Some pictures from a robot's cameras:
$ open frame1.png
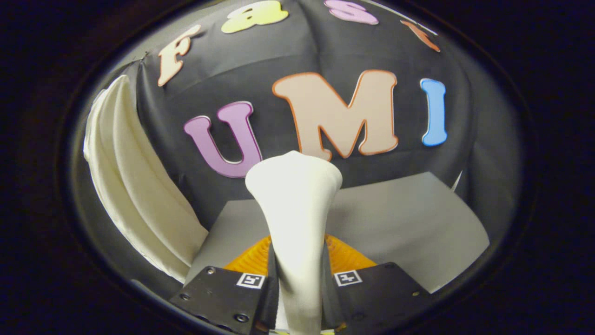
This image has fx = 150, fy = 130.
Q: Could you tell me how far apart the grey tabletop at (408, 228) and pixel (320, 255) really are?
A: ~0.20 m
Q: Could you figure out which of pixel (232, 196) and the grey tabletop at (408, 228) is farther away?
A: pixel (232, 196)
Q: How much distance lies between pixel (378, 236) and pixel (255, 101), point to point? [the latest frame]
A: ~0.43 m
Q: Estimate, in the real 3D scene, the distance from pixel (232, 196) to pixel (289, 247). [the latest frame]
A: ~0.46 m
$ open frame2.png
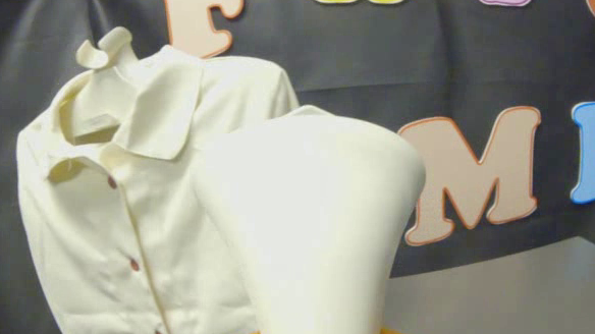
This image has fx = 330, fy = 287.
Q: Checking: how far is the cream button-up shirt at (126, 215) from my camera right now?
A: ~0.30 m
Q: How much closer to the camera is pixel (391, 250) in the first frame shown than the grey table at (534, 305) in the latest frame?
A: 0.15 m
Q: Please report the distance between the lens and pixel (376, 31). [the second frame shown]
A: ~0.60 m
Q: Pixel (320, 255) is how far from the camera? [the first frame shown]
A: ~0.10 m
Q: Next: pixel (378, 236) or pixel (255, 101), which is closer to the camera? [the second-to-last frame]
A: pixel (378, 236)
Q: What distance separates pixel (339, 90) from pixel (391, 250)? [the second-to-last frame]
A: ~0.40 m
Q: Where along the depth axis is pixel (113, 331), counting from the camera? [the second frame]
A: ~0.31 m
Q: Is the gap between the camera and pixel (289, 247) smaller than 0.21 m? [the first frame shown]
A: yes
